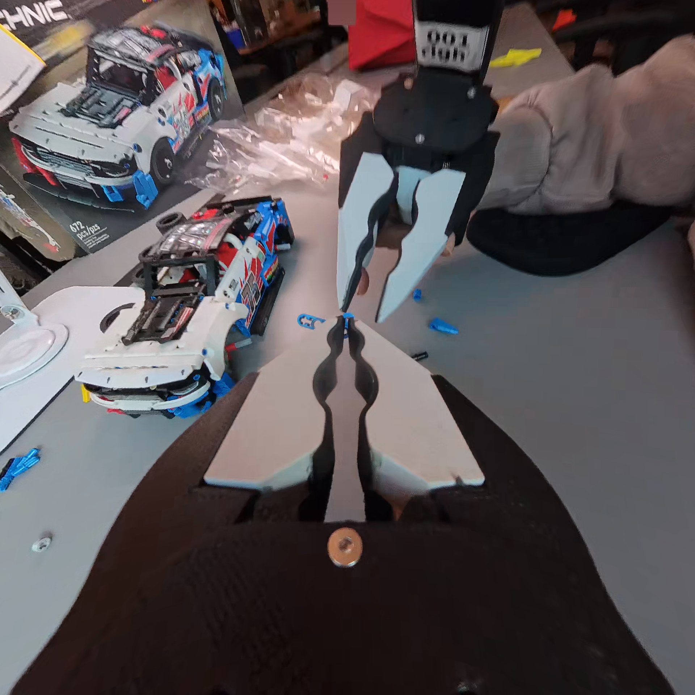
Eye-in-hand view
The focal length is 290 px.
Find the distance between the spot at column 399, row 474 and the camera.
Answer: 6.7 cm
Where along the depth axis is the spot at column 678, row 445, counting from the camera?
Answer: 16.3 cm
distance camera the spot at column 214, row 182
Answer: 52.1 cm
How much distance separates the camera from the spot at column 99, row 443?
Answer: 23.1 cm
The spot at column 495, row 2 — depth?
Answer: 13.4 cm
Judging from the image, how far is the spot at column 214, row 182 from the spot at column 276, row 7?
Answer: 403.2 cm
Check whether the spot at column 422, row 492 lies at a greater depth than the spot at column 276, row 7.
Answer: nope
